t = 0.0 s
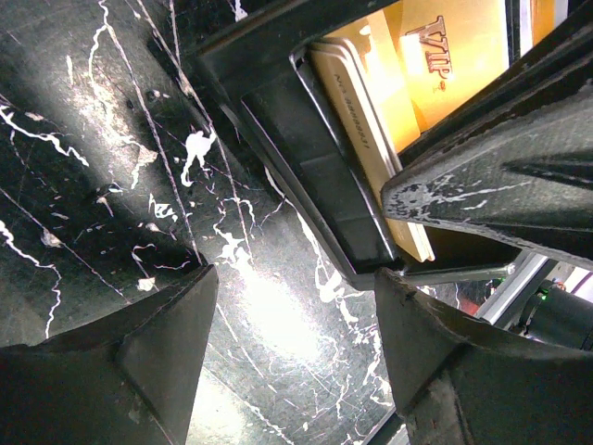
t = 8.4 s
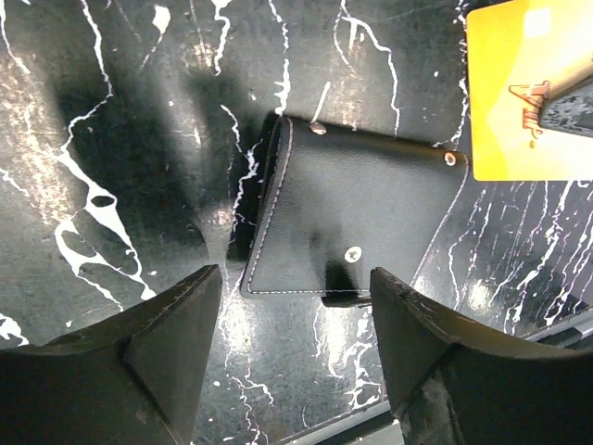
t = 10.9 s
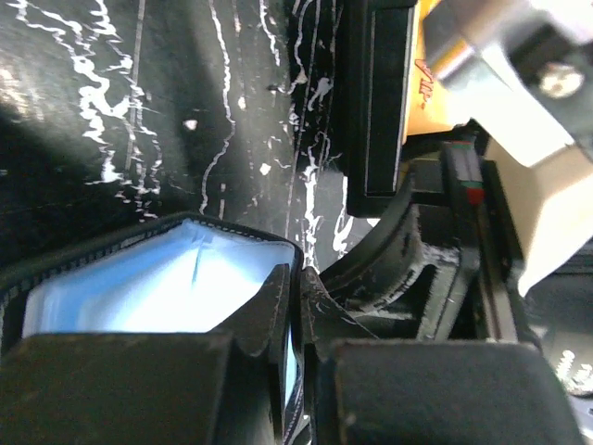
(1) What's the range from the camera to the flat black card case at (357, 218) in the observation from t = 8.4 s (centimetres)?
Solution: 16.4 centimeters.
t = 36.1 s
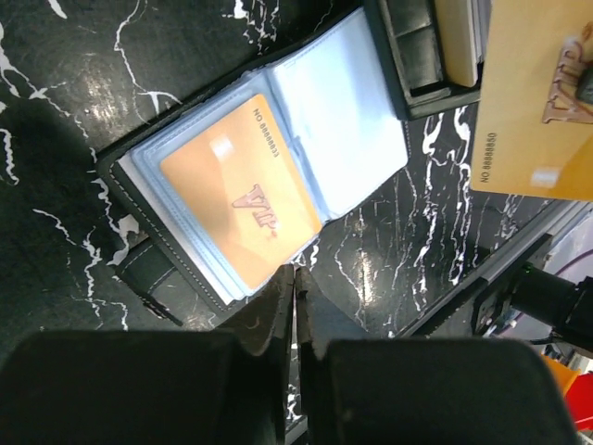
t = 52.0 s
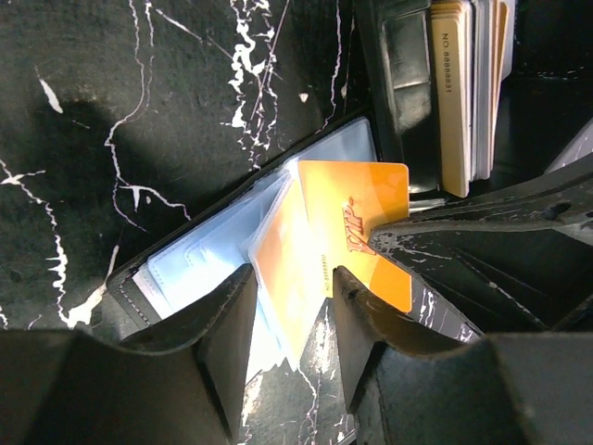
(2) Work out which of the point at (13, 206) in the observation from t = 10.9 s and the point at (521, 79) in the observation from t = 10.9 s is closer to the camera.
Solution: The point at (521, 79) in the observation from t = 10.9 s.
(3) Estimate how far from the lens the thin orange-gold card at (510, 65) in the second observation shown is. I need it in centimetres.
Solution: 15.7 centimeters.
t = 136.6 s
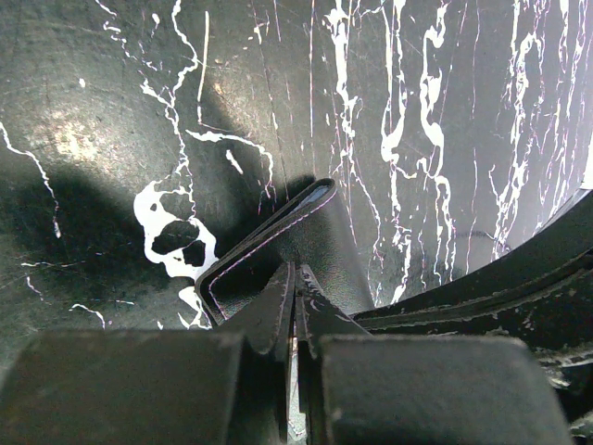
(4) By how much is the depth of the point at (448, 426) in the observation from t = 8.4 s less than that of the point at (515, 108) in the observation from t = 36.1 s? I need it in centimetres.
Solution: 5.6 centimeters.
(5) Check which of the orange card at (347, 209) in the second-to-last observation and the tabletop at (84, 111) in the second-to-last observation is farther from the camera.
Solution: The orange card.
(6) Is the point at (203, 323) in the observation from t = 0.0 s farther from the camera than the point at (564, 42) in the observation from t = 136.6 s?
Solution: No.
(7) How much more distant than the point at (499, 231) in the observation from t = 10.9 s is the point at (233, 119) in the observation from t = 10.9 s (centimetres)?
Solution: 5.5 centimeters.
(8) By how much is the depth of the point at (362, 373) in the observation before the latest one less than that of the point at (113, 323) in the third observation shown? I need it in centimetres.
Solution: 4.4 centimeters.
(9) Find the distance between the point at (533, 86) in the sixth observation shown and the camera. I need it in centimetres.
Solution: 31.4 centimeters.
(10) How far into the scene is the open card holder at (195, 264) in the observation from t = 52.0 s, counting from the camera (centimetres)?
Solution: 15.1 centimeters.
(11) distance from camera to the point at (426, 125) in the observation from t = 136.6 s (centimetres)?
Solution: 21.9 centimeters.
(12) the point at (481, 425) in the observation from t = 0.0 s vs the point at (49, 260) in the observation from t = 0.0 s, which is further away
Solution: The point at (49, 260) in the observation from t = 0.0 s.
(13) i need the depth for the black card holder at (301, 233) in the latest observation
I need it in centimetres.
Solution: 15.4 centimeters.
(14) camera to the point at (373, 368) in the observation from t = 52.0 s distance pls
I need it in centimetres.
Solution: 7.2 centimeters.
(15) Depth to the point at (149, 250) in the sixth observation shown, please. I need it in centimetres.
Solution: 12.4 centimeters.
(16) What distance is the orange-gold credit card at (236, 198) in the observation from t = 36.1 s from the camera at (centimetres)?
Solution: 16.6 centimeters.
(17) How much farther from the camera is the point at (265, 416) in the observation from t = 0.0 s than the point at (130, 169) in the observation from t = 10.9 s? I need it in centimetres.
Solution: 7.9 centimeters.
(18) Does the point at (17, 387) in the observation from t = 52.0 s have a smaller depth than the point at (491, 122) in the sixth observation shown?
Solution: Yes.
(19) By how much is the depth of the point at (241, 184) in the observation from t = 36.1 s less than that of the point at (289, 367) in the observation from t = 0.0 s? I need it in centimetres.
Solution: 4.4 centimeters.
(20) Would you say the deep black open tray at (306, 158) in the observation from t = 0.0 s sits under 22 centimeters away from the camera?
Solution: Yes.
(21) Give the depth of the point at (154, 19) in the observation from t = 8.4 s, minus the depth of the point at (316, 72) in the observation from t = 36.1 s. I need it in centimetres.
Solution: -4.8 centimeters.
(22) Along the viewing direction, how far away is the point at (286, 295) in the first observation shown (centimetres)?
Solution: 18.4 centimeters.
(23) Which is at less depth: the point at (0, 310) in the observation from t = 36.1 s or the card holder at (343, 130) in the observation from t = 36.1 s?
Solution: The point at (0, 310) in the observation from t = 36.1 s.
